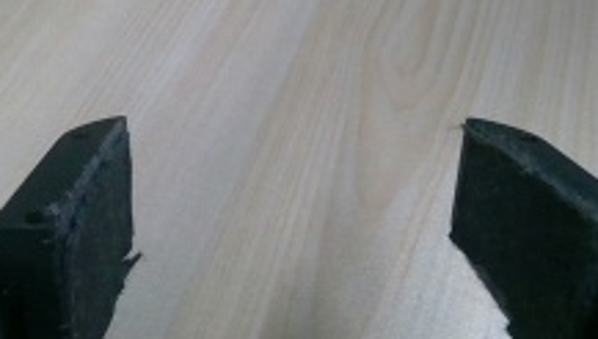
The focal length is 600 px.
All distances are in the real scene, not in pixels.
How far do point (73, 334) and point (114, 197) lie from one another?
0.025 m

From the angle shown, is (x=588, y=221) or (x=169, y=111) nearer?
(x=588, y=221)

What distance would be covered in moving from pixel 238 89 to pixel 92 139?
9.8 centimetres

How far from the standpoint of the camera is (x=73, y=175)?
7.7cm

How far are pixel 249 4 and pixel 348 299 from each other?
0.353 feet

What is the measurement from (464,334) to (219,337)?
0.193 feet

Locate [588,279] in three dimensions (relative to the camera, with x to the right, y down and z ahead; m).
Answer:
(0.035, 0.013, 0.077)

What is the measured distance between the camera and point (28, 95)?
0.176 metres

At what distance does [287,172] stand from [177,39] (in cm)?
6.1

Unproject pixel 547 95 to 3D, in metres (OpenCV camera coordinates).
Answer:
(0.077, -0.024, 0.194)

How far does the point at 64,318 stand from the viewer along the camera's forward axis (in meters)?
0.070

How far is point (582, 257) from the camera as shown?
77 millimetres

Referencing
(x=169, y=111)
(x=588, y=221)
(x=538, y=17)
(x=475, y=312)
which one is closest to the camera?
(x=588, y=221)

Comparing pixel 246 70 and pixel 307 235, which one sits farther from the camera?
pixel 246 70

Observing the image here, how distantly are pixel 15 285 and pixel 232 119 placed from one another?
11.4 cm

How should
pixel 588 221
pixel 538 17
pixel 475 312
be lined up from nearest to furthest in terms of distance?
pixel 588 221 < pixel 475 312 < pixel 538 17

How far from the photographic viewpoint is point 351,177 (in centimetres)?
17.1

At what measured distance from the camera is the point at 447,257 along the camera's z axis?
16.1 cm

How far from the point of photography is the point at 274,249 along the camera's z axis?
15.8 centimetres

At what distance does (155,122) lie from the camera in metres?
0.175

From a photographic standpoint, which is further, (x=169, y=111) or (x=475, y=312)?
(x=169, y=111)

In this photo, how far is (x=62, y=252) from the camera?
0.224 ft

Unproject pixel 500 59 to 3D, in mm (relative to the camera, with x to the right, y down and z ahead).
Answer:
(65, -37, 201)
